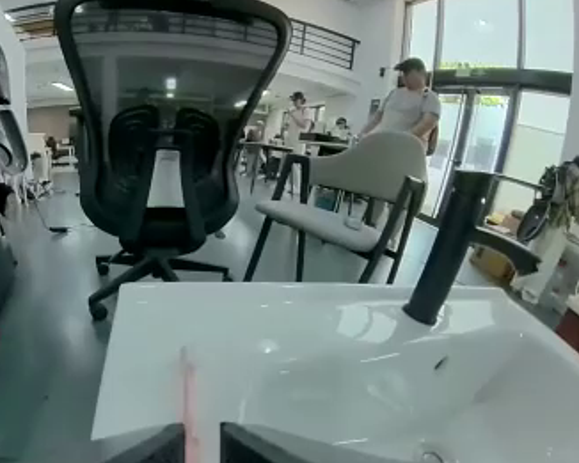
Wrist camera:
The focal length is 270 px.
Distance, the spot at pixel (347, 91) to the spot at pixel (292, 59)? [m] roughly 1.343 m
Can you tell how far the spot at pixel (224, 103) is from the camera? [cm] roughly 67.3 cm
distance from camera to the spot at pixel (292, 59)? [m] roughly 5.139 m
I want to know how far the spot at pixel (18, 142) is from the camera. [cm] roughly 110.3 cm
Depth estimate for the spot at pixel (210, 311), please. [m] roughly 0.226 m
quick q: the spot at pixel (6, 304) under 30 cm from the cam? no
